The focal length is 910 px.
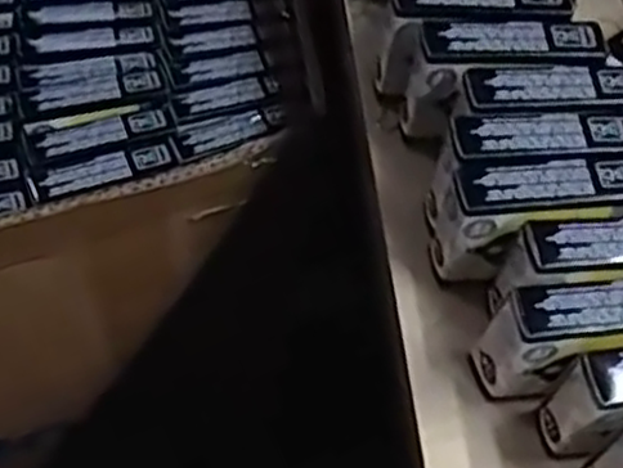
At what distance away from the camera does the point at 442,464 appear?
32.1 centimetres

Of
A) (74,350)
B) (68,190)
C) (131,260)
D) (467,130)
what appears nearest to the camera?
(467,130)

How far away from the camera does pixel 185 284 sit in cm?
52.5

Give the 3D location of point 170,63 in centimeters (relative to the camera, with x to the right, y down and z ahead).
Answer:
(-7.4, -8.9, 48.2)

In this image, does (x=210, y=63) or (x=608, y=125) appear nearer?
(x=608, y=125)

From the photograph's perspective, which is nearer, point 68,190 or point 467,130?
point 467,130

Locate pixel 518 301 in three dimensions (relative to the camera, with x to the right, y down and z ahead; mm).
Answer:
(68, 22, 298)

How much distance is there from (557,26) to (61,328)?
1.045 feet

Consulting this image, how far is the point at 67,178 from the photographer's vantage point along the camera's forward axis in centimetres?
43.7

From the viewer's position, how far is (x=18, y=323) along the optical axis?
1.628ft

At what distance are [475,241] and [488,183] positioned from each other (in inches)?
0.91

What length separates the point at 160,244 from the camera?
0.480 meters

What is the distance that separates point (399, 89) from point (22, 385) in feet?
1.022

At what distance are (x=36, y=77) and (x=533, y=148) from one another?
26.7 cm

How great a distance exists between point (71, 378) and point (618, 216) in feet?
1.236

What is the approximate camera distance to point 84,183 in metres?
0.435

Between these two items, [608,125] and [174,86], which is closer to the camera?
[608,125]

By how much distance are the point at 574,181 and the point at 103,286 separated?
0.274 meters

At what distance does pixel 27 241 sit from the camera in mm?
430

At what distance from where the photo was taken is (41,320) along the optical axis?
502 mm

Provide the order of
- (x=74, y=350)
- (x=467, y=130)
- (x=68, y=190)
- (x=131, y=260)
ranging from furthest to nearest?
1. (x=74, y=350)
2. (x=131, y=260)
3. (x=68, y=190)
4. (x=467, y=130)

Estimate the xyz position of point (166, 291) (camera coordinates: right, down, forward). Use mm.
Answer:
(-83, 33, 525)

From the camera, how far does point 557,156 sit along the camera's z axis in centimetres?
32.6
